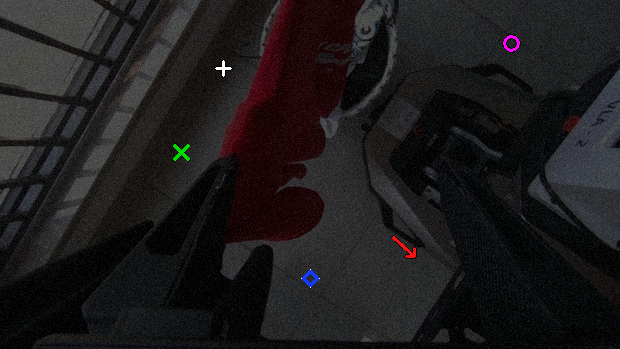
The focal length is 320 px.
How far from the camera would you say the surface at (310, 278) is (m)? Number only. 1.31
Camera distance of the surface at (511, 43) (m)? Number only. 1.19
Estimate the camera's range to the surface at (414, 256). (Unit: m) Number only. 1.27
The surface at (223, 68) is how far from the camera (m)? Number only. 1.22
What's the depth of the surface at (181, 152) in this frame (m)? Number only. 1.27
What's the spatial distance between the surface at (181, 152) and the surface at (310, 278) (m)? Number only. 0.74
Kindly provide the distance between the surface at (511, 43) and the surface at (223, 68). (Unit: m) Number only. 1.11
